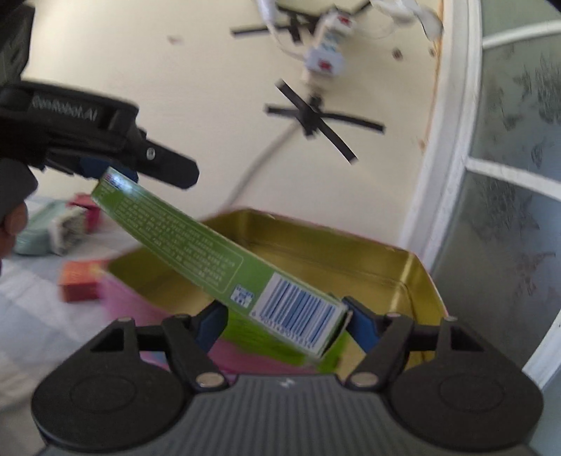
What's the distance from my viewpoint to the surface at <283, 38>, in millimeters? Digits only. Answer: 381
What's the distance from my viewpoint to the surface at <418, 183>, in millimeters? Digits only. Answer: 481
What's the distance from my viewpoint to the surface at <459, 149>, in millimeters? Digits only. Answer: 399
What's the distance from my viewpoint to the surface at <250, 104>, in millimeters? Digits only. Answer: 430
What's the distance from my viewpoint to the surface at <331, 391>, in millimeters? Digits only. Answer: 52
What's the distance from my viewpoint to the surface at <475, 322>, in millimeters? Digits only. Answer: 319
